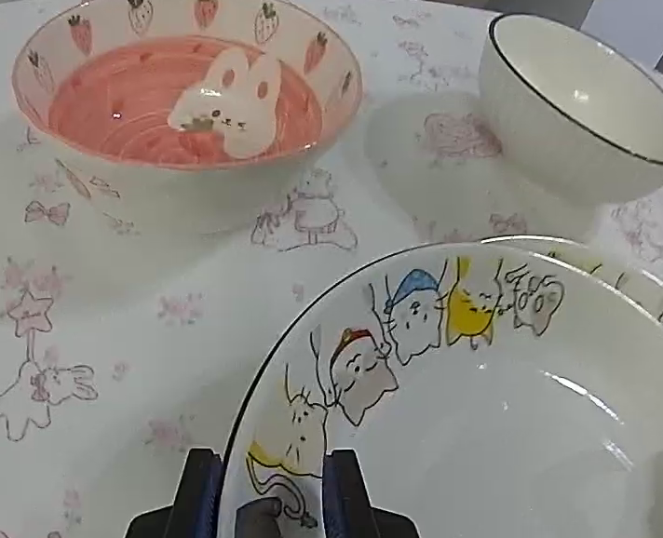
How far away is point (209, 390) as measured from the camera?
17.9 cm

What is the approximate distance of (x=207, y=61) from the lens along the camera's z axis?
0.238 m

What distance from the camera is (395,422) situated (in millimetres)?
162

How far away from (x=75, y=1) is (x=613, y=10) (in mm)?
1055

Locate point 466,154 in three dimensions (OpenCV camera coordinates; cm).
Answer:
(6.9, -5.9, 28.4)

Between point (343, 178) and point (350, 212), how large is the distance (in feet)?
0.067

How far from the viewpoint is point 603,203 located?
0.252 meters

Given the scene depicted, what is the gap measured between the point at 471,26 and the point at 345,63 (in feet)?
0.759

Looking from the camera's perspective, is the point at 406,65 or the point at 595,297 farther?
the point at 406,65

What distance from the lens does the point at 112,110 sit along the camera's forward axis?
0.225 m

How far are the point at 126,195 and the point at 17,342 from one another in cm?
6.5

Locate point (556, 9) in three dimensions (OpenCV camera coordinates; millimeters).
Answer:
(499, -570, 1095)

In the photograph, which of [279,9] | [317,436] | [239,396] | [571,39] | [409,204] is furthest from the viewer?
[571,39]

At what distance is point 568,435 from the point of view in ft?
0.603

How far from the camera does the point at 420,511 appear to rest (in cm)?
15.4

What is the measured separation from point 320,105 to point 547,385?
0.131m

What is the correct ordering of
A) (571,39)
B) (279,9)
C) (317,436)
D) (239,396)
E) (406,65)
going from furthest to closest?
(406,65) > (571,39) > (279,9) > (239,396) > (317,436)

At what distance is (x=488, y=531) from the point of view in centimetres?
15.9

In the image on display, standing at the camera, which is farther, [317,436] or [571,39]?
[571,39]

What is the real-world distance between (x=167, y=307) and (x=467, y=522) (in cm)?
12.3

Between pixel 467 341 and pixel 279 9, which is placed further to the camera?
pixel 279 9

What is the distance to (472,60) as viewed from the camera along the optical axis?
1.157ft

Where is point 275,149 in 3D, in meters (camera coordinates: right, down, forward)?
(-0.023, -0.050, 0.233)
